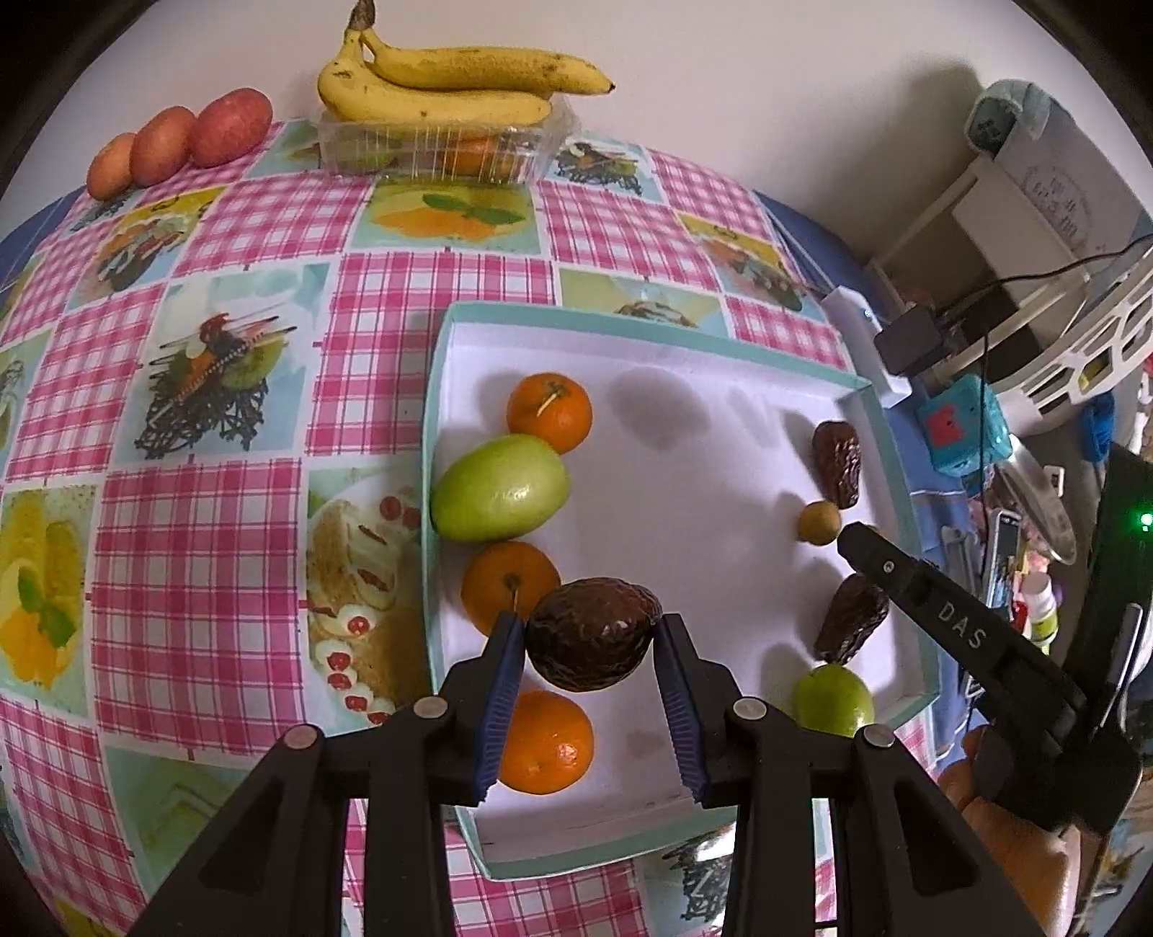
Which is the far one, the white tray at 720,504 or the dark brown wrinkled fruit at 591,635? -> white tray
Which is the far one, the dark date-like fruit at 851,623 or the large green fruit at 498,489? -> dark date-like fruit
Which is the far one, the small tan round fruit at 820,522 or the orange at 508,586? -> small tan round fruit
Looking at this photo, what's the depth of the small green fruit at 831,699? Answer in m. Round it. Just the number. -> 0.17
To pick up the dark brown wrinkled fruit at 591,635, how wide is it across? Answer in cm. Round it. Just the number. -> 3
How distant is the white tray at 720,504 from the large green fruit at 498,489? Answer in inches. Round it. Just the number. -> 5
